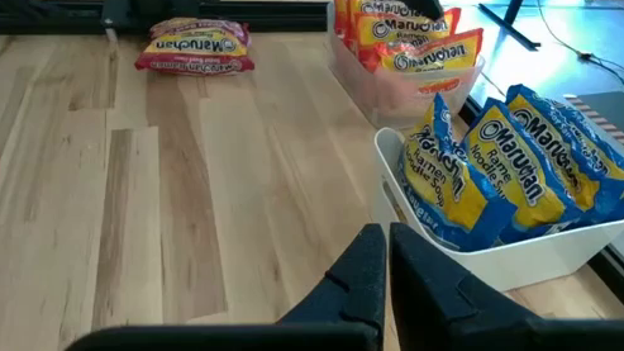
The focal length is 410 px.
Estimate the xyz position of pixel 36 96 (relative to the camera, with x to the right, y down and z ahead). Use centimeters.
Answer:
(-29.8, -8.5, 47.1)

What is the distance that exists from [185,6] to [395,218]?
0.47 meters

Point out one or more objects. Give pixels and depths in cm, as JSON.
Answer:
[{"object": "loose packet", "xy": [191, 44], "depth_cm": 51.5}]

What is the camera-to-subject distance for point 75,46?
558 mm

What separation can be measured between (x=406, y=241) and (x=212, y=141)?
1.235ft

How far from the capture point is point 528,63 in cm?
258.3

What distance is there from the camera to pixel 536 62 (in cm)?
260.9

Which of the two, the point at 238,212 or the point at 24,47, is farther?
the point at 24,47

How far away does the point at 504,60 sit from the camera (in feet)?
8.56

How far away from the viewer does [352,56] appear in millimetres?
492

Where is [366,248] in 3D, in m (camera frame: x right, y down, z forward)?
(0.012, 0.016, 0.087)

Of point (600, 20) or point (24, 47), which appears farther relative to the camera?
point (600, 20)

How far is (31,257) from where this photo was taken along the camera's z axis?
12.84 inches

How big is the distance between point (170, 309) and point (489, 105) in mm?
306

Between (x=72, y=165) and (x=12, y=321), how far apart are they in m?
0.15

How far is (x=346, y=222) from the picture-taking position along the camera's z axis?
376 mm

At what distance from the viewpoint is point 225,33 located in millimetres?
531

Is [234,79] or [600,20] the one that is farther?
[600,20]
